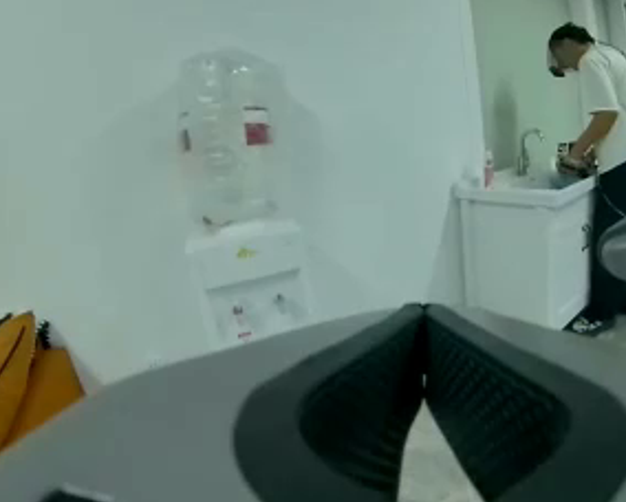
From this vantage point, how far off is point column 371, row 243? Answer in centimeters. Use a full sentence.
From the viewpoint of this photo, point column 371, row 243 is 133.0 centimeters away.

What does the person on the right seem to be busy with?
Doing something at a sink

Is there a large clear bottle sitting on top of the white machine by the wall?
Yes, there is.

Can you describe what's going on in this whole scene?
A dark gripper with ridged inner pads points into a bright room with white walls, just above a grey surface. A white water dispenser stands against the wall, with something orange-brown at the left edge. On the right, someone in a white shirt and dark headwear leans over a white sink cabinet.

